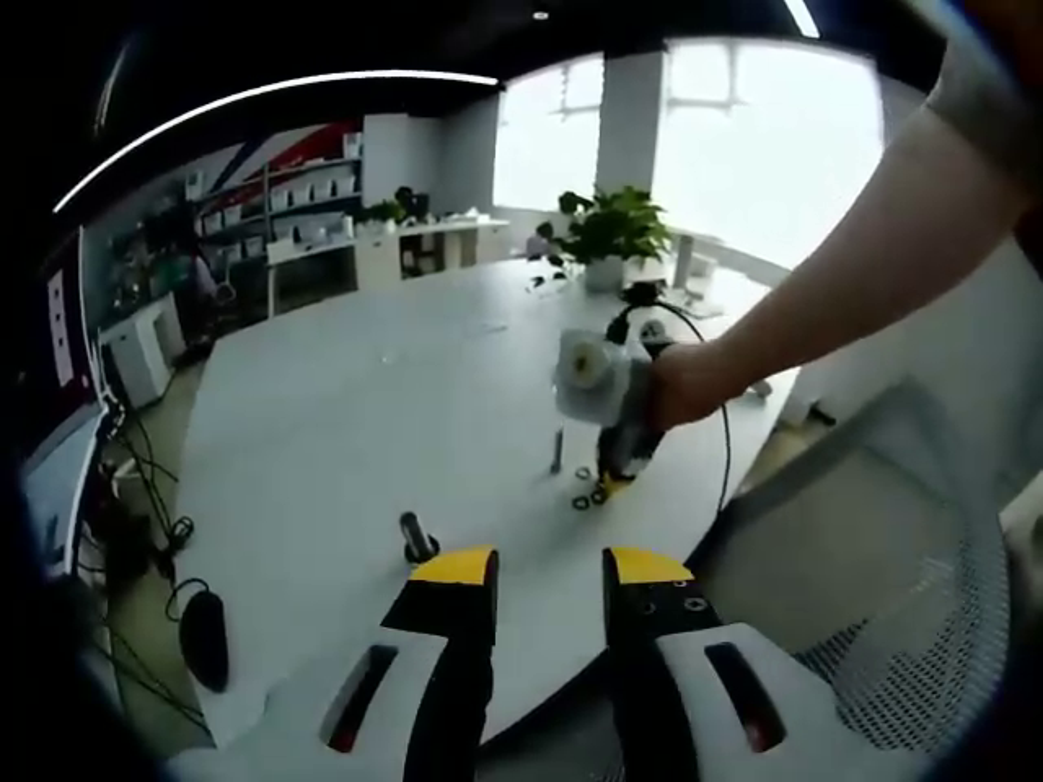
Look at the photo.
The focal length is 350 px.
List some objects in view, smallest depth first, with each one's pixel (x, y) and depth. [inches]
- metal cylinder: [419, 546], 10.5 in
- green potted plant: [607, 230], 36.8 in
- green potted plant: [387, 214], 110.7 in

